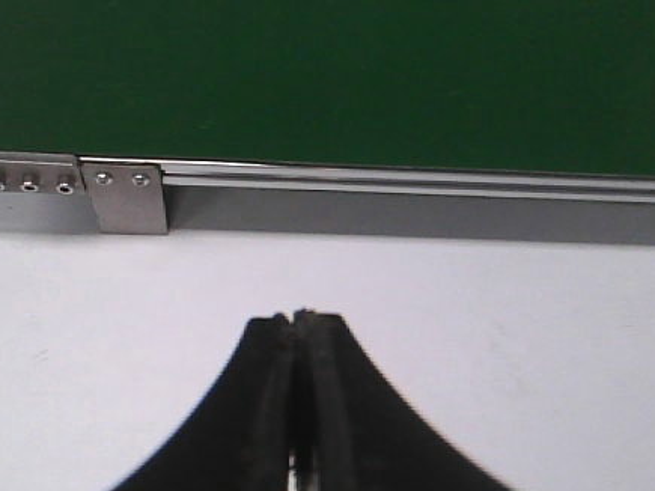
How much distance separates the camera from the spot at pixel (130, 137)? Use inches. 12.4in.
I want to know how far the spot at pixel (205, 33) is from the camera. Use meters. 0.342m.
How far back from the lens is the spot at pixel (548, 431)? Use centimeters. 35.7cm.
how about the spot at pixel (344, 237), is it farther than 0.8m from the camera No.
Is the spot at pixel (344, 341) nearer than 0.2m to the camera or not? Yes.
